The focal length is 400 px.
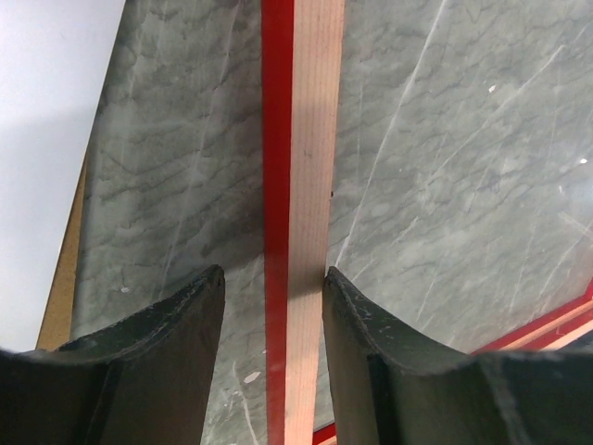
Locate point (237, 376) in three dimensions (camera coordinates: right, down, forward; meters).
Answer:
(-0.027, 0.071, 0.183)

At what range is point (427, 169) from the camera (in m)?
0.183

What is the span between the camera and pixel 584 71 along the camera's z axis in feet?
0.684

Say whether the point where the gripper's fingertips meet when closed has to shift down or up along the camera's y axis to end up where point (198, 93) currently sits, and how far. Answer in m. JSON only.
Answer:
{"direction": "up", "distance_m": 0.057}

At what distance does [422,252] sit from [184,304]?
0.477ft

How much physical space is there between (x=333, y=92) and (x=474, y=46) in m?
0.079

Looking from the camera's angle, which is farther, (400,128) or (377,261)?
(377,261)

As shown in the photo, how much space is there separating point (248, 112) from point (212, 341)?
72mm

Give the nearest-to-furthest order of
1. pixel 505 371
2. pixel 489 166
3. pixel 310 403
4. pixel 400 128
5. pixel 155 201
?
pixel 505 371, pixel 155 201, pixel 400 128, pixel 310 403, pixel 489 166

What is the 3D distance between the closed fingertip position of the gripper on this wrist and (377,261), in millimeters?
67

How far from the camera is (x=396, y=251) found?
199 millimetres

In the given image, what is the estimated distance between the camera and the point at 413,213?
0.193 metres

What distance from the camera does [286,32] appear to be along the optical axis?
4.46 inches

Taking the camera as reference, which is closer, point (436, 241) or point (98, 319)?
point (98, 319)

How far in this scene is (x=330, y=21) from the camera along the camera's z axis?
0.116 metres

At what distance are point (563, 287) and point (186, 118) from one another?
1.121 ft

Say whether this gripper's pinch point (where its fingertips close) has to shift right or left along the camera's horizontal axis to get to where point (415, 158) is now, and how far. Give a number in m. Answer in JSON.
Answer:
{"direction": "right", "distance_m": 0.061}

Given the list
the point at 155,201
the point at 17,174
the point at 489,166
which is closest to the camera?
the point at 17,174

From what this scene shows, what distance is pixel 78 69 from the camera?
0.097 meters

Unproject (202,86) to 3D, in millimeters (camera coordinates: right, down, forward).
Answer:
(-28, -40, 118)

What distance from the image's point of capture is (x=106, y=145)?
0.368 ft

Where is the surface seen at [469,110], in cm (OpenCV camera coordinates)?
(7.7, -5.0, 17.9)

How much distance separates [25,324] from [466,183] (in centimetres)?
19.5

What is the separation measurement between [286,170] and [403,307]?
131mm

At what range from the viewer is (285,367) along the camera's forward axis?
6.49 inches

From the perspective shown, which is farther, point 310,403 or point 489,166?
point 489,166

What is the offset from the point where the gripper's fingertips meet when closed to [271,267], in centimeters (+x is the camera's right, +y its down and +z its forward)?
(0.0, -0.1, 0.6)
